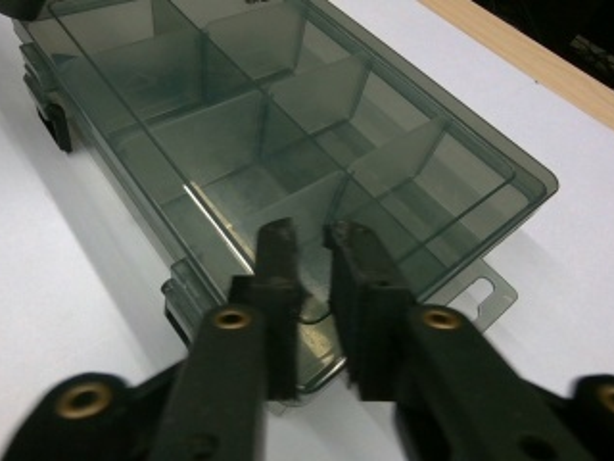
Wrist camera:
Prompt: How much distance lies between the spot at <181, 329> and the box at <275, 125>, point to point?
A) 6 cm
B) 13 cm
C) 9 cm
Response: C)

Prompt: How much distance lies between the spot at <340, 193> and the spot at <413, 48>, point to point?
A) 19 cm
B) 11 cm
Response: A)

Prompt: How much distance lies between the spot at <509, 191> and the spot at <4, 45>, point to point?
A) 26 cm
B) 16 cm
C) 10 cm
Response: A)

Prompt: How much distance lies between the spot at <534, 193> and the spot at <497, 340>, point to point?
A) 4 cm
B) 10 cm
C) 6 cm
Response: C)

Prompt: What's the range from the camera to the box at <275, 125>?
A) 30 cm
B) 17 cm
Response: B)

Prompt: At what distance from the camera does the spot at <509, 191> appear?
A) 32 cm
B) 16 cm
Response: B)

